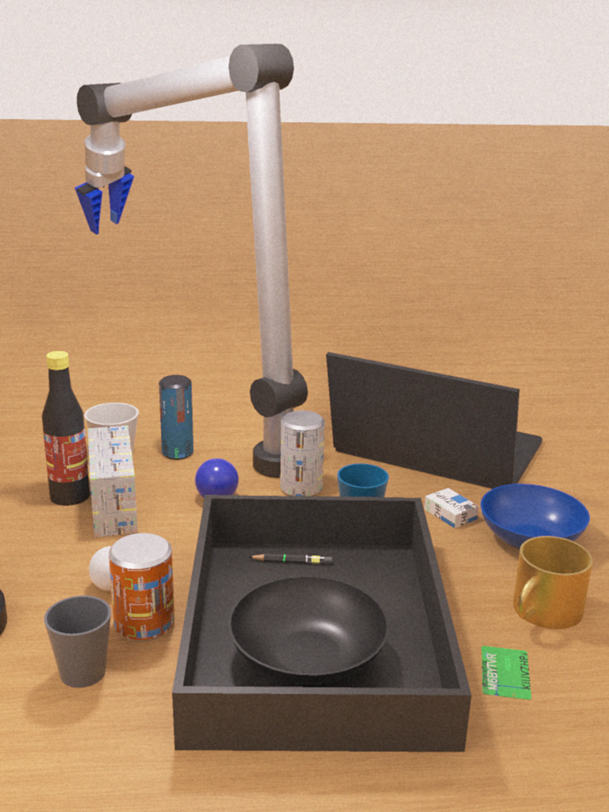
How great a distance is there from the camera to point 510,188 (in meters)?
3.770

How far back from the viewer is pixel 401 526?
1320 millimetres

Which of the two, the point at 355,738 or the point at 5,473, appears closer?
the point at 355,738

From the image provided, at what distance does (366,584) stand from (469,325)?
110.9 cm

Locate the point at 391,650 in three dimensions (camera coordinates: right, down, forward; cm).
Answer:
(10.3, 29.1, 112.0)

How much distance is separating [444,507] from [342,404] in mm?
253

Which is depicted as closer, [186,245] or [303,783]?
[303,783]

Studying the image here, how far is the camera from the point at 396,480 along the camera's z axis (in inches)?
59.64

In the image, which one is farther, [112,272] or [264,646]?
[112,272]

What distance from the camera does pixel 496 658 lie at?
1.115 meters

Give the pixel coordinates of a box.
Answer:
(112, 481)

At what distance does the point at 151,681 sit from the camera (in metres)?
1.066

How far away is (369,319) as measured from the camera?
7.350ft

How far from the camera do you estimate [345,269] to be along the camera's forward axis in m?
2.638

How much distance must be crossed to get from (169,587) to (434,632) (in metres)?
0.320

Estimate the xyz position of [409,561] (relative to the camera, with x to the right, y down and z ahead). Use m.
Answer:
(0.144, 0.214, 1.295)

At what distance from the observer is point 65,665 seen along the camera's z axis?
1.038 meters

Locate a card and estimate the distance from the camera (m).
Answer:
[505,672], 1.092 m

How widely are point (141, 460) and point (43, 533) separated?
25.3 cm
